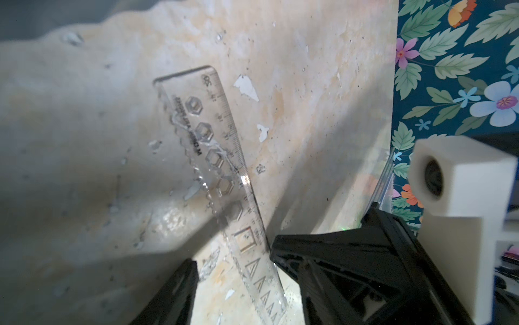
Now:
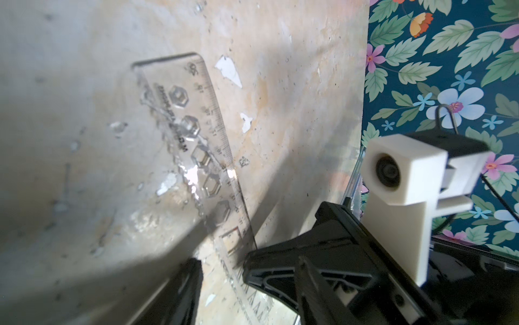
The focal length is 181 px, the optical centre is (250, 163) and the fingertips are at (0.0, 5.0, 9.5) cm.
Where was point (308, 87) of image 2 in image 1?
[327, 92]
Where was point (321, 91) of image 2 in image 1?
[342, 94]
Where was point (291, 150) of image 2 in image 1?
[309, 155]
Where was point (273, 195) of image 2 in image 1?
[290, 200]
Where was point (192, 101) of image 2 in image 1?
[206, 109]
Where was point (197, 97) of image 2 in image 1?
[210, 105]
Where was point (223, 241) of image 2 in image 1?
[236, 239]
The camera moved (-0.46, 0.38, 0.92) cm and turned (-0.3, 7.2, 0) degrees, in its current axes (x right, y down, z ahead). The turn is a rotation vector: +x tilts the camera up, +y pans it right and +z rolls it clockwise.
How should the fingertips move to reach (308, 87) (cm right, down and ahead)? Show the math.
Same point in image 1: (327, 92)
Lens distortion: small
Corrected for the turn = (327, 92) rotated by (0.3, -7.2, 0) degrees = (301, 94)
Parallax in x = 301 − 308 = -7 px, too small to triangulate
Depth ≈ 17.6 cm
Right of the camera ≈ 5.7 cm
Down from the camera ≈ -6.9 cm
Offset = (right, down, depth) − fingertips = (5.7, -6.9, 17.6) − (0.0, 5.0, 9.5) = (5.7, -11.9, 8.1) cm
Would the fingertips close on that exact spot? no
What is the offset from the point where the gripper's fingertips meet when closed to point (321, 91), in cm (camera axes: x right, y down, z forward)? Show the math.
Same point in image 1: (342, 94)
Lens distortion: small
Corrected for the turn = (342, 94) rotated by (0.3, -7.2, 0) degrees = (315, 97)
Parallax in x = 315 − 321 = -6 px, too small to triangulate
Depth ≈ 20.7 cm
Right of the camera ≈ 8.1 cm
Down from the camera ≈ -7.7 cm
Offset = (right, down, depth) − fingertips = (8.1, -7.7, 20.7) − (0.0, 5.0, 9.5) = (8.1, -12.7, 11.2) cm
Would the fingertips close on that exact spot? no
